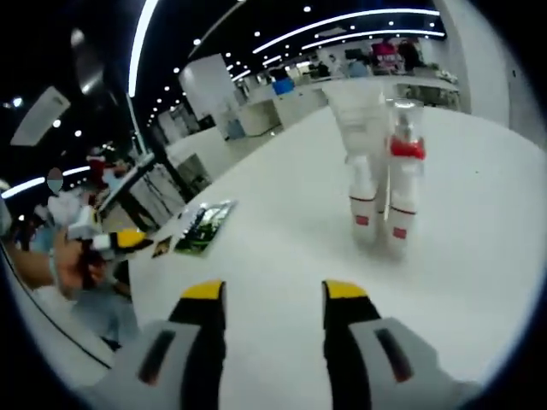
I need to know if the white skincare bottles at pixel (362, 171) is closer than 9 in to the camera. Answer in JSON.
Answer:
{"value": true}
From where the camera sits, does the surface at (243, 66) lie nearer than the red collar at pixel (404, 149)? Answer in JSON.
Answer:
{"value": false}
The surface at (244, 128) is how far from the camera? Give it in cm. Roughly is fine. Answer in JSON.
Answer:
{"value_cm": 355}
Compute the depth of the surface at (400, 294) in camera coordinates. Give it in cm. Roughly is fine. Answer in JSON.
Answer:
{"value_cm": 14}
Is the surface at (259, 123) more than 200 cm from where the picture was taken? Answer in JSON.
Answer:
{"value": true}
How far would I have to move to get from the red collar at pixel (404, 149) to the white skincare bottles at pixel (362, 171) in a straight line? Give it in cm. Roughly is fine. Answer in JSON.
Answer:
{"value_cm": 5}
